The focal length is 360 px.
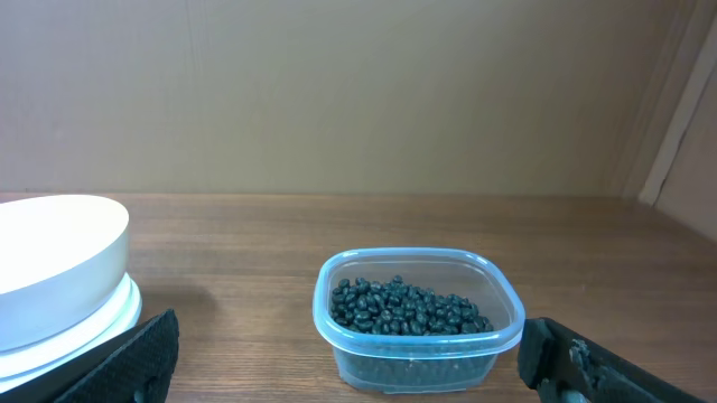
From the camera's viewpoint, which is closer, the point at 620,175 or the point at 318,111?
the point at 318,111

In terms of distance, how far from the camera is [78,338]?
0.925 ft

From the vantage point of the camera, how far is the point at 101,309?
0.983 ft

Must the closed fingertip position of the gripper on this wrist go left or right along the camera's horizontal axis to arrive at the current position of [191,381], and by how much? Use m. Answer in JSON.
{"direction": "left", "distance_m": 0.133}

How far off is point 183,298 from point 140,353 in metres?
0.341

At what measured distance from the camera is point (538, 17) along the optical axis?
20.91 inches

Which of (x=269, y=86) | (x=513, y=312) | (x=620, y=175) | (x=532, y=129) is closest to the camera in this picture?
(x=513, y=312)

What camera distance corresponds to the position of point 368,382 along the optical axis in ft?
0.913

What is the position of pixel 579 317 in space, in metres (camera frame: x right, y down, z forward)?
(0.232, 0.120, 0.372)

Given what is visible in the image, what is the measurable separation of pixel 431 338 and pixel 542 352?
0.552ft

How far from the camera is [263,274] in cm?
42.5

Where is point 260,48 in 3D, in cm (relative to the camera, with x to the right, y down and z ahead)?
(-14.1, -22.7, 53.9)

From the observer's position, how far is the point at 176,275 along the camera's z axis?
41.6 centimetres

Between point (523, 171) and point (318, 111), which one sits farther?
point (523, 171)

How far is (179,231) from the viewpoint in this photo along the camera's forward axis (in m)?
0.509

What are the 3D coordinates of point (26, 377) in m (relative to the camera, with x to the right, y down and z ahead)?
(-0.240, 0.130, 0.264)

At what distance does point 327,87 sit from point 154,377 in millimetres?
529

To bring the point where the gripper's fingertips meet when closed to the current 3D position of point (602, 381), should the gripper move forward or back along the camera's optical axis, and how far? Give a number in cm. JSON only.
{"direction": "back", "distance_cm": 2.7}

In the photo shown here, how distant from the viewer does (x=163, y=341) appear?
87 mm

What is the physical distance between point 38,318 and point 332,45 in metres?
0.466

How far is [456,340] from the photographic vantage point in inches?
9.66

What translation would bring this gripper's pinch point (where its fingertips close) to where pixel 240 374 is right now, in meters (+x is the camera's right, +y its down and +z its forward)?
(-0.095, 0.109, 0.205)

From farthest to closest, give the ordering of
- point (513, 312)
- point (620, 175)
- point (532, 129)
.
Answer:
point (620, 175)
point (532, 129)
point (513, 312)

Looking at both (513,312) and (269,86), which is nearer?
(513,312)

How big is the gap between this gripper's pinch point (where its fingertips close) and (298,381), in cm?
23.5

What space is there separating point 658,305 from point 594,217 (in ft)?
0.703

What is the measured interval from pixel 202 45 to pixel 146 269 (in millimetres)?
330
